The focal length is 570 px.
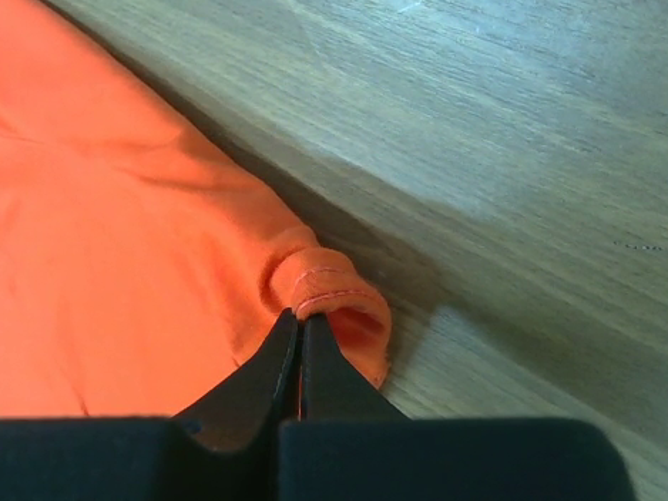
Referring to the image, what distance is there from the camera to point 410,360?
17.7 centimetres

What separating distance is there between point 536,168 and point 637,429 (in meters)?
0.07

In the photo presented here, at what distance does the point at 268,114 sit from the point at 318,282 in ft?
0.23

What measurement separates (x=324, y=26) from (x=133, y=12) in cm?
8.7

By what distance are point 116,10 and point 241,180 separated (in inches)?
3.53

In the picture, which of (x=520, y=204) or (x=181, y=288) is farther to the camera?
(x=181, y=288)

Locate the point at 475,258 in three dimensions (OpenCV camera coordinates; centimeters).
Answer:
(3.9, 0.2, 15.7)

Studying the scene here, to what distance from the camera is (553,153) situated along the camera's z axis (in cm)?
14.0

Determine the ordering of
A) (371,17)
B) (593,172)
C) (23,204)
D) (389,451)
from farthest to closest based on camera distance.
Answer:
(23,204) > (371,17) > (593,172) > (389,451)

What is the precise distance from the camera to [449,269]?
0.16 metres

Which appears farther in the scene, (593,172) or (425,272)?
(425,272)

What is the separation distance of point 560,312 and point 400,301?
4.7 centimetres

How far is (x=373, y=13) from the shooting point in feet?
0.52

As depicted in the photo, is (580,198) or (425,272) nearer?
(580,198)

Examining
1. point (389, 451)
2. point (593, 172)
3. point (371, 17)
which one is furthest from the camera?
point (371, 17)

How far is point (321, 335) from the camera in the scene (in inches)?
4.79

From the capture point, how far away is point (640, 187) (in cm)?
13.1

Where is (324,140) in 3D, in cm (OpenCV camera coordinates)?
(-0.3, -3.4, 17.6)

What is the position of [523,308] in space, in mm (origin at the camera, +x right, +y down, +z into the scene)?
(51, 16, 153)

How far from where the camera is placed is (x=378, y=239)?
17.3 centimetres

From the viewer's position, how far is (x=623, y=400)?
14.5 cm

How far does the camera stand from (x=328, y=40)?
166mm
